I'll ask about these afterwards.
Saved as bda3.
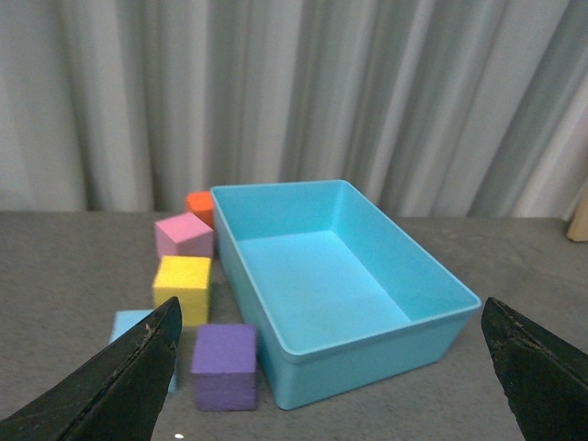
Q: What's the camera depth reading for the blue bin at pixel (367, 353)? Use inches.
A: Roughly 13 inches.
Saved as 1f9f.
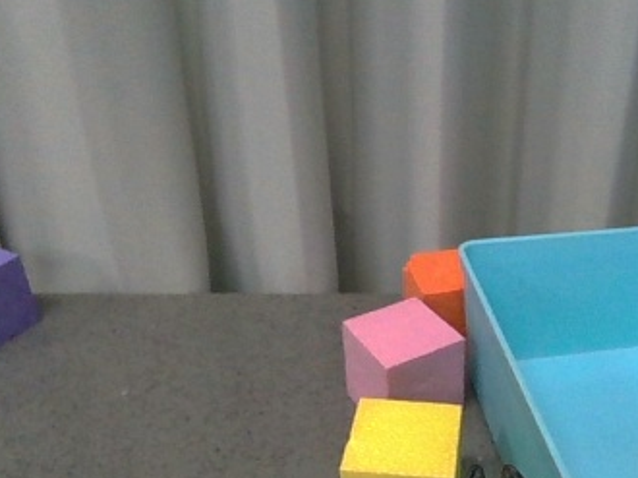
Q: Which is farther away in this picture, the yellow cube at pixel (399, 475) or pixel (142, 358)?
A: Pixel (142, 358).
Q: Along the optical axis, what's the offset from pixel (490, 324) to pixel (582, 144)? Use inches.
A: Roughly 7 inches.
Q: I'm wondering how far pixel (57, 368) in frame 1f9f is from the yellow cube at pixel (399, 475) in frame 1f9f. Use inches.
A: Roughly 13 inches.
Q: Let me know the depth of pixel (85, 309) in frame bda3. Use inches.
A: Roughly 17 inches.
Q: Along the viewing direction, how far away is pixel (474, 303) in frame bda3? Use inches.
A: Roughly 15 inches.
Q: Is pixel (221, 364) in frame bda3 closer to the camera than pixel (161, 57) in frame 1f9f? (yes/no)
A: Yes.
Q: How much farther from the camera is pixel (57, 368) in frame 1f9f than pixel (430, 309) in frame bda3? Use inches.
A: 5 inches.
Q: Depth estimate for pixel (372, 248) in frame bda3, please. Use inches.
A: Roughly 22 inches.
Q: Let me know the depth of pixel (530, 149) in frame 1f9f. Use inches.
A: Roughly 25 inches.
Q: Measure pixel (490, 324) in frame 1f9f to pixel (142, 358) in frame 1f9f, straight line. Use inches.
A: Roughly 11 inches.
